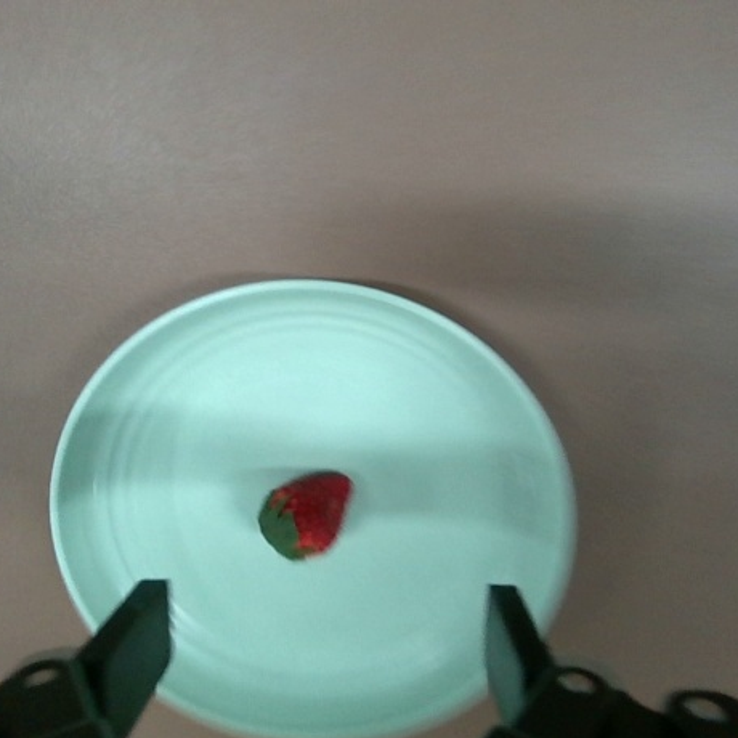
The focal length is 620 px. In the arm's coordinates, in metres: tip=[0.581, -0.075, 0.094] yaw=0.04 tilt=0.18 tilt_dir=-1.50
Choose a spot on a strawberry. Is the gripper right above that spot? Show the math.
Strawberry: pixel (304, 512)
Where the gripper would land: (339, 497)
Gap right in the picture: about -0.013 m
Gap up in the picture: about -0.001 m
Picture right, in the arm's axes = (cos(yaw), sin(yaw)) = (cos(0.04), sin(0.04)) = (0.999, 0.040)
Picture up, in the arm's axes = (-sin(yaw), cos(yaw)) = (-0.040, 0.999)
Move = gap right * picture right + gap up * picture up = -0.013 * (0.999, 0.040) + (-0.001) * (-0.040, 0.999) = (-0.013, -0.002) m
New position = tip + move = (0.581, -0.075) + (-0.013, -0.002) = (0.568, -0.077) m
Distance to move = sqrt((-0.013)^2 + (-0.002)^2) = 0.013 m
Lined up (within 0.02 m)? 0.013 < 0.02, so yes
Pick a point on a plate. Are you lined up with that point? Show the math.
Plate: pixel (263, 384)
Where the gripper would land: (339, 497)
Gap right in the picture: about -0.028 m
Gap up in the picture: about 0.044 m
Picture right, in the arm's axes = (cos(yaw), sin(yaw)) = (cos(0.04), sin(0.04)) = (0.999, 0.040)
Picture up, in the arm's axes = (-sin(yaw), cos(yaw)) = (-0.040, 0.999)
Move = gap right * picture right + gap up * picture up = -0.028 * (0.999, 0.040) + 0.044 * (-0.040, 0.999) = (-0.030, 0.043) m
New position = tip + move = (0.581, -0.075) + (-0.030, 0.043) = (0.551, -0.032) m
Distance to move = sqrt((-0.030)^2 + 0.043^2) = 0.052 m
Lined up (within 0.02 m)? 0.052 >= 0.02, so no
